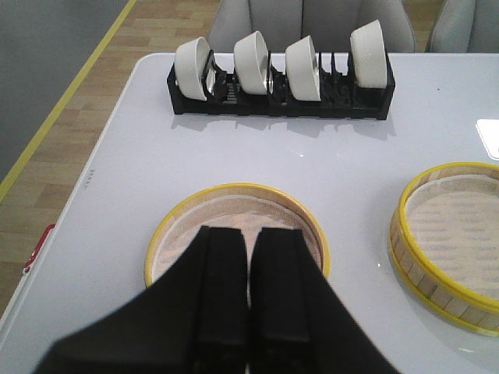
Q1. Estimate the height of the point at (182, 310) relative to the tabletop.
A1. 40.1 centimeters

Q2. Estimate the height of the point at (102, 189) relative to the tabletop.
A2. 0.0 centimeters

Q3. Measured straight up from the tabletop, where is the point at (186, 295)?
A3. 39.8 centimeters

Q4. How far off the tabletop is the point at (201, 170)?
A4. 0.0 centimeters

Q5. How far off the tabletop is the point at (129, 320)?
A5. 40.5 centimeters

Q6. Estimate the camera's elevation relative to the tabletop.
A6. 47.3 centimeters

